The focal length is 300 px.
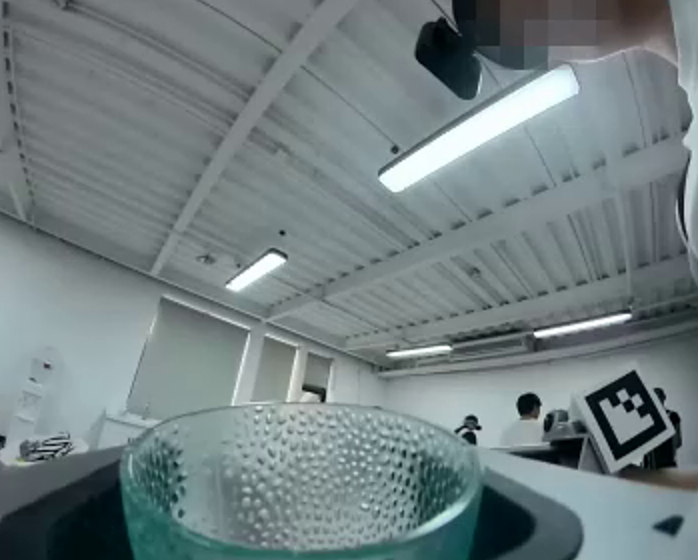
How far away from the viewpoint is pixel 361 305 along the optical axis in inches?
165.71

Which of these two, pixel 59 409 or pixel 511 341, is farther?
pixel 511 341

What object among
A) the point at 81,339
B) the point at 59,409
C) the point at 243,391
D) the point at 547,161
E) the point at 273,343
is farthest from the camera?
the point at 273,343

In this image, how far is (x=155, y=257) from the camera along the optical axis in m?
3.521

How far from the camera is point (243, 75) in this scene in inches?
60.30

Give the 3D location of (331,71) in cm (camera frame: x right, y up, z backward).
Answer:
(-6.6, 116.5, -152.7)

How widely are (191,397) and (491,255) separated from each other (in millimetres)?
4127

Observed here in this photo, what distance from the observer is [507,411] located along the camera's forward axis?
4.430m

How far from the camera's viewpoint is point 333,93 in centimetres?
164.4

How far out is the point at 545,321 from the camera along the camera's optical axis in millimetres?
4049

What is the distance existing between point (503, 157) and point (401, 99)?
812 mm

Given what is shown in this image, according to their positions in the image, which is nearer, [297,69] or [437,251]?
[297,69]

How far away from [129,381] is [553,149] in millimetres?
4856

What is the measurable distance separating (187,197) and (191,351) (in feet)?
7.919

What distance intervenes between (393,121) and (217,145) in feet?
4.044

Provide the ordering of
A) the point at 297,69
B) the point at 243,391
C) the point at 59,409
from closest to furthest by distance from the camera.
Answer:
the point at 297,69 < the point at 59,409 < the point at 243,391

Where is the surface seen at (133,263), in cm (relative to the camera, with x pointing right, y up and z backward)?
(-283.8, 27.4, -339.9)

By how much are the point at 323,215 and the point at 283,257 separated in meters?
0.518

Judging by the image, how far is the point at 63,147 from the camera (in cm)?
185.6

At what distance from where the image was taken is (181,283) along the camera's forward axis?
3817mm

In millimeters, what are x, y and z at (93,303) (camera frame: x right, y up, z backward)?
(-3245, -245, -3033)

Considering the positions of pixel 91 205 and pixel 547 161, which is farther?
pixel 91 205

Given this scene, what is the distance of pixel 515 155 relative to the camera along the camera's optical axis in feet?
6.265
